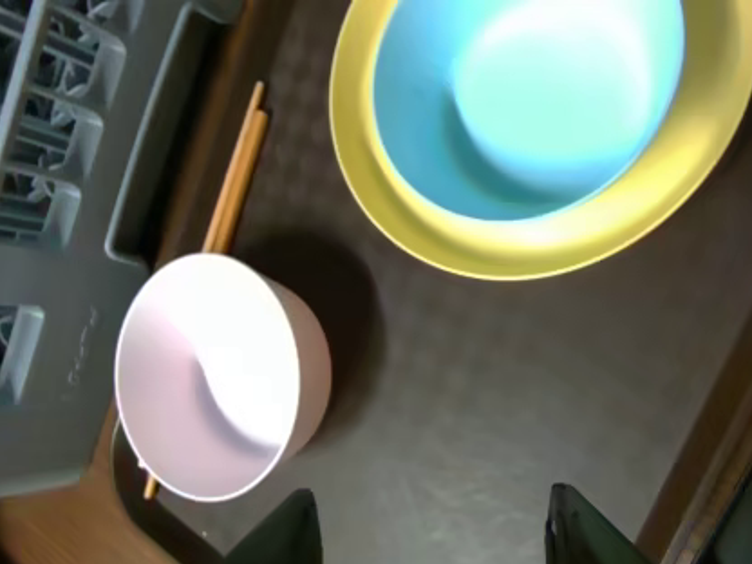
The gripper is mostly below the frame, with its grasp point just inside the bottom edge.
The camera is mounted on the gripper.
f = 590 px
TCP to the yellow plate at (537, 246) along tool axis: 17 centimetres.
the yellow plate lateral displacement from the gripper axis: 5 centimetres to the right.
